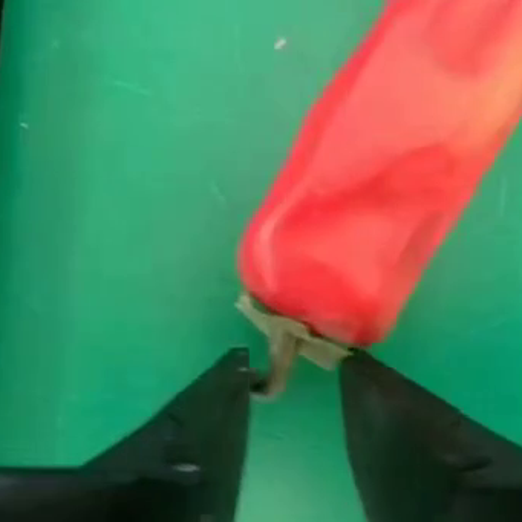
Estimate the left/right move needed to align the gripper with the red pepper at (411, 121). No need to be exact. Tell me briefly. Probably 18 mm right.
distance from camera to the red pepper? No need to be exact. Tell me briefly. I'd estimate 87 mm.
